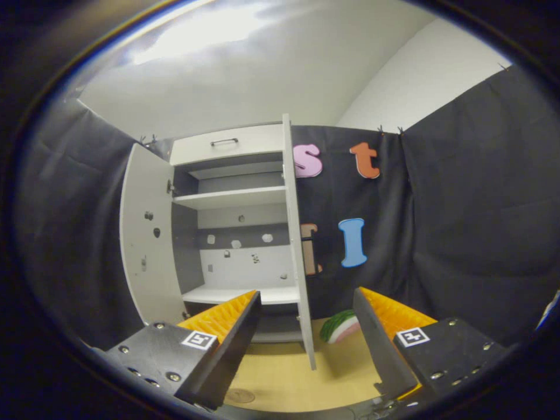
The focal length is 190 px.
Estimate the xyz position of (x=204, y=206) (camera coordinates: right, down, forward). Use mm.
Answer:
(-369, -19, 857)

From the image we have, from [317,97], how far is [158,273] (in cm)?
265.8

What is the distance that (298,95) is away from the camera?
2.03 m

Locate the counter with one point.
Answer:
(293, 373)

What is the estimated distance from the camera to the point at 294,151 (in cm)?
106.9

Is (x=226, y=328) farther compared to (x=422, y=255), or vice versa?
(x=422, y=255)

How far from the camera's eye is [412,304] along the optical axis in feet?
2.94

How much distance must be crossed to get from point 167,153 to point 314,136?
3.283 feet

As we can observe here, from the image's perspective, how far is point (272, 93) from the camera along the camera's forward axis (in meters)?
1.95

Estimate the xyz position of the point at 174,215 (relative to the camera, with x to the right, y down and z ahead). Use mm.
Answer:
(-435, 23, 682)

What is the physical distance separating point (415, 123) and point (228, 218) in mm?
1524

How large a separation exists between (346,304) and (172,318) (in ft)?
3.12

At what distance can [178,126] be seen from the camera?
2.27 meters

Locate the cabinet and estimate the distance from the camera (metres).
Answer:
(234, 233), 0.931 metres

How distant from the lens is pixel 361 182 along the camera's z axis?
3.501 ft

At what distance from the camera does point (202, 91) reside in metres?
1.70

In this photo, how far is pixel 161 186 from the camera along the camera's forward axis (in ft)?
1.91

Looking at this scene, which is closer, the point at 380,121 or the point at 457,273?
the point at 457,273

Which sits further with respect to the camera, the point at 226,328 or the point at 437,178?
the point at 437,178
